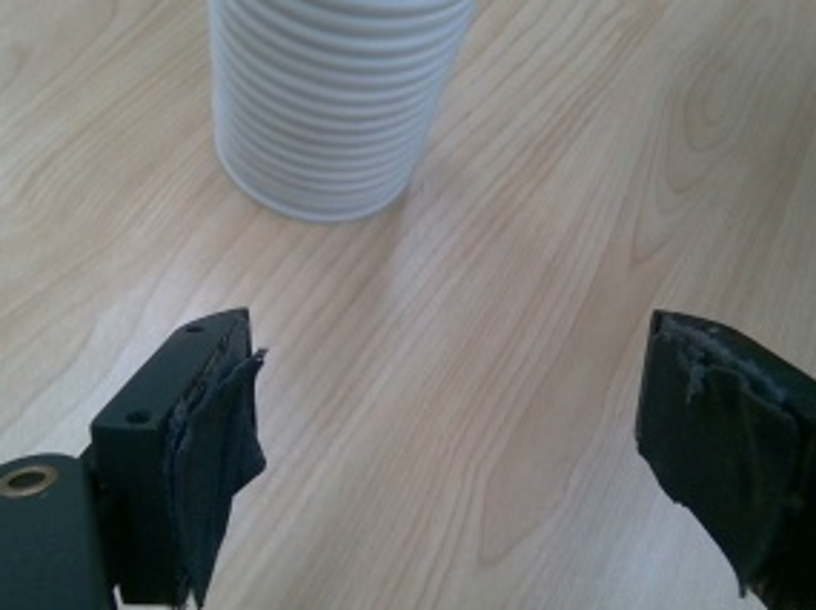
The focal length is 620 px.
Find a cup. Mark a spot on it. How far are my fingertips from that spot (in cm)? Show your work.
Where the fingertips would meet: at (442, 355), depth ≈ 11.2 cm
Cup: at (333, 67), depth ≈ 15.4 cm
Forward = object depth - fingertip depth = 15.4 - 11.2 = 4.2 cm
Right of the fingertips ≈ -2.3 cm
Down from the fingertips ≈ -7.1 cm
Total distance = √(forward² + right² + down²) = √(4.2² + (-2.3)² + (-7.1)²) = 8.6 cm
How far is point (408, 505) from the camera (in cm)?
17.5
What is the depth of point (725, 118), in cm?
28.2
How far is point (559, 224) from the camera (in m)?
0.23
